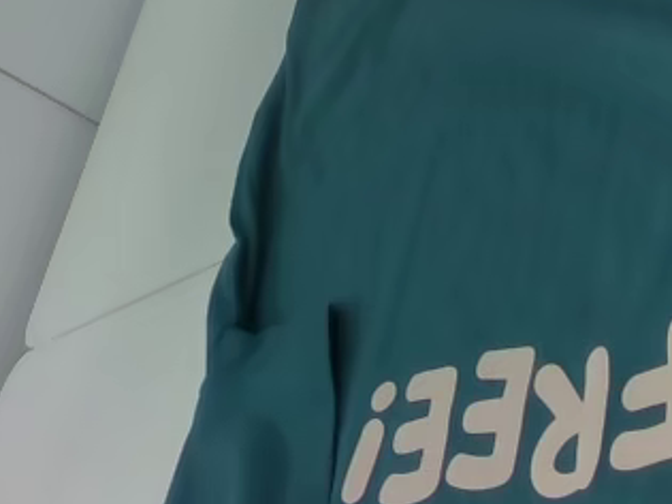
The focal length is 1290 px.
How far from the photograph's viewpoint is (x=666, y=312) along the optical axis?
41.8 cm

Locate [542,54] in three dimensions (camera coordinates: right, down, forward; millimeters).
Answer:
(87, -83, 538)

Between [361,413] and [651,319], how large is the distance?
0.496ft

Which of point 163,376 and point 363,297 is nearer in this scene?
point 363,297

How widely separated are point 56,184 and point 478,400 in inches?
25.12

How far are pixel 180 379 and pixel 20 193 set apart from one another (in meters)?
0.382

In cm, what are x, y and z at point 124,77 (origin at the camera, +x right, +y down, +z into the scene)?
(-17.2, -14.1, 104.1)

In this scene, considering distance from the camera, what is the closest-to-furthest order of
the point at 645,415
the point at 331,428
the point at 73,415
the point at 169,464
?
1. the point at 645,415
2. the point at 331,428
3. the point at 169,464
4. the point at 73,415

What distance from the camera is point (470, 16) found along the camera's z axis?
23.81 inches

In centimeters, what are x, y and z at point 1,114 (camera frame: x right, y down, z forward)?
(-26.6, -10.9, 101.9)

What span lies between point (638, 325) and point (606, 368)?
0.69 inches

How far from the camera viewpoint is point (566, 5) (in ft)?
1.774

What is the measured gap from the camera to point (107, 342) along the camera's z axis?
805 mm

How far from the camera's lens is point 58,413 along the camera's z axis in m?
0.823

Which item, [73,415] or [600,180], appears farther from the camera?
[73,415]

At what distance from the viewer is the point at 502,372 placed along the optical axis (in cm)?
47.2

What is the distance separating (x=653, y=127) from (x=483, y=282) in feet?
0.299

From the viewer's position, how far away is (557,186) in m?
0.492

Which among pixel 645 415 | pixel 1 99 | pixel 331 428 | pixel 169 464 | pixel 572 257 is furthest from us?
pixel 1 99

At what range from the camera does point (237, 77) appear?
823mm

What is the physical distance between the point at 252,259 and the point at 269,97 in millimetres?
117

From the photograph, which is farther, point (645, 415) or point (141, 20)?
point (141, 20)

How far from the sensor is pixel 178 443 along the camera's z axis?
66.3 centimetres
